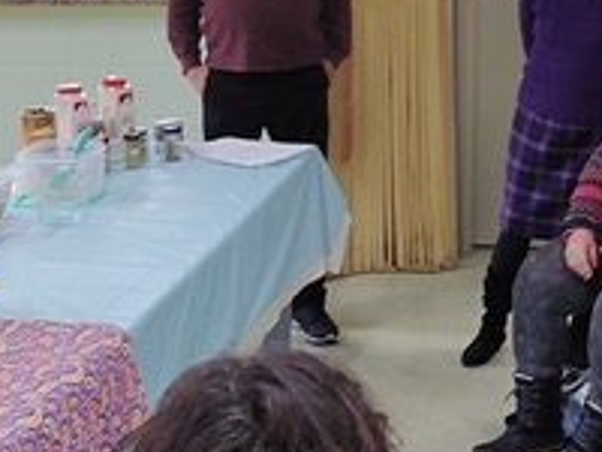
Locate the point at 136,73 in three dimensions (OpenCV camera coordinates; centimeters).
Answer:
(-59, -55, 511)

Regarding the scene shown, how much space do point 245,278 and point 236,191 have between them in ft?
0.91

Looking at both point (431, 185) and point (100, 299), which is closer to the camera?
point (100, 299)

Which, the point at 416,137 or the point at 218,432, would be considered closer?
the point at 218,432

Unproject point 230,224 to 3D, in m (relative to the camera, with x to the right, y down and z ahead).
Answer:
(-0.14, 0.00, 2.84)

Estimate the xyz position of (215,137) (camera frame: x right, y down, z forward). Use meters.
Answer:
(-0.26, -0.26, 4.22)

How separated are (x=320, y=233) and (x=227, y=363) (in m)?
2.41

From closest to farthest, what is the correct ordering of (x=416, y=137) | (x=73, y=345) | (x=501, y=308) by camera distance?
(x=73, y=345)
(x=501, y=308)
(x=416, y=137)

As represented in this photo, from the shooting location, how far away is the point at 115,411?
2.05m

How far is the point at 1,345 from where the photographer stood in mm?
2058

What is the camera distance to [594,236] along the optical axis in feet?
11.0

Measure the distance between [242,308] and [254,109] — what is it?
1.38 m

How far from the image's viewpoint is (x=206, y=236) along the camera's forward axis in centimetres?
273

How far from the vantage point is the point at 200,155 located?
136 inches

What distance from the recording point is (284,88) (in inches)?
164

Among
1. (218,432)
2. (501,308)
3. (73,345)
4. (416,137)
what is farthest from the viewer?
(416,137)

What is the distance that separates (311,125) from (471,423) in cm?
107

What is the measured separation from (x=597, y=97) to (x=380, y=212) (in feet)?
4.11

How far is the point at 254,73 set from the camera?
13.5ft

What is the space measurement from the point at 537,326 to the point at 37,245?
52.5 inches

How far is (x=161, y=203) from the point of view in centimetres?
298

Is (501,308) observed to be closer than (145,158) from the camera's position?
No

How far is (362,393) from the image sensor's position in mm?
1179
